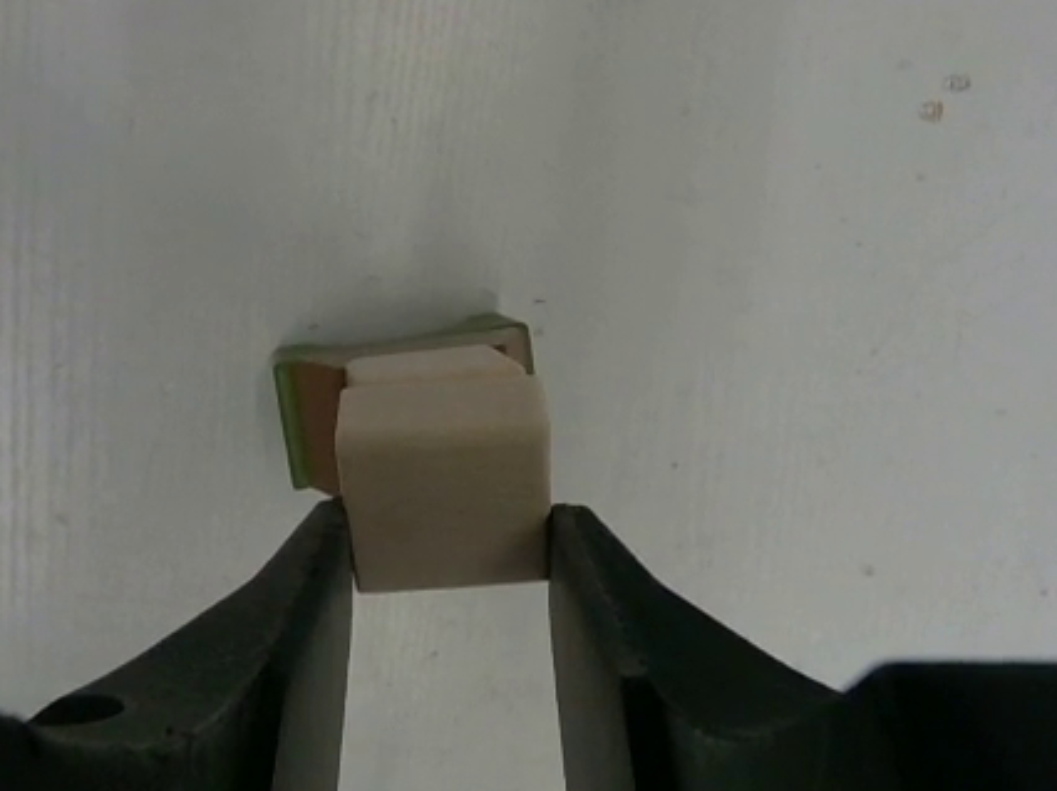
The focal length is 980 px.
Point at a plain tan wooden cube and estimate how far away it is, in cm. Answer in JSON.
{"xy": [442, 459], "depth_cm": 14.8}
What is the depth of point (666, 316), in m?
0.27
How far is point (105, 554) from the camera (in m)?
0.24
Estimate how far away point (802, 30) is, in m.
0.26
